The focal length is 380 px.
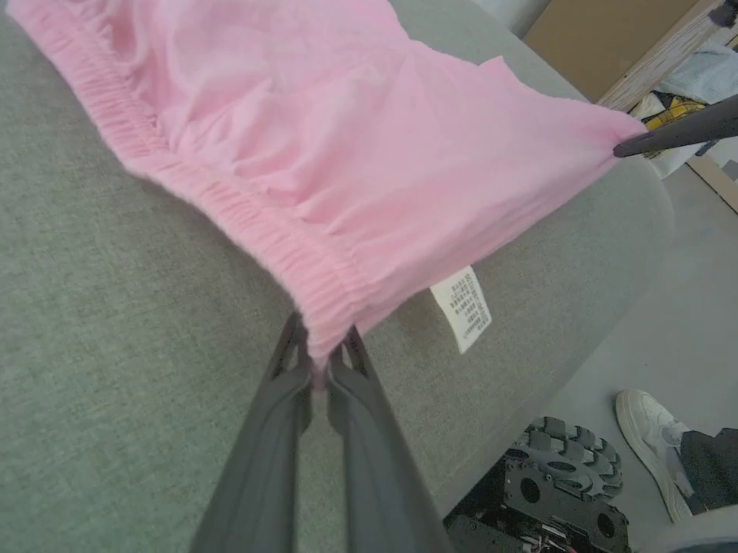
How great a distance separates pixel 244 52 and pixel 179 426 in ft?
0.572

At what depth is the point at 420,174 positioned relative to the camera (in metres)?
0.185

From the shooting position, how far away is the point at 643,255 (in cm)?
31.2

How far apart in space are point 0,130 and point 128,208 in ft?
0.182

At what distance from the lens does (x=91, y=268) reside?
0.398 feet

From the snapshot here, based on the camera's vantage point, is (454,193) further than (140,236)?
Yes

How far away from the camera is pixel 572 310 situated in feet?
0.791

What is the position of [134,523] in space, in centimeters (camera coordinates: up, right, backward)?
(-7.1, -6.6, -10.2)

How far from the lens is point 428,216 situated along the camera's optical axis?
0.174m

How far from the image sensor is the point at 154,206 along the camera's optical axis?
140 millimetres

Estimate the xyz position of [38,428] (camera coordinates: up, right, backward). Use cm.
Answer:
(-4.5, -9.6, -10.0)

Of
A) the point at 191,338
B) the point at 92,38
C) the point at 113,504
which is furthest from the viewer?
the point at 92,38

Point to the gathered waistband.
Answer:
(211, 193)

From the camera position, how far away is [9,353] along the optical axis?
0.336ft

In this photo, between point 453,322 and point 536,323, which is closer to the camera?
point 453,322

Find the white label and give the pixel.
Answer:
[463,307]

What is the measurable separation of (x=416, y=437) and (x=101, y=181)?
0.159m

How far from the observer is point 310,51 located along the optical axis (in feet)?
0.667

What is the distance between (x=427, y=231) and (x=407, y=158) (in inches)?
1.75
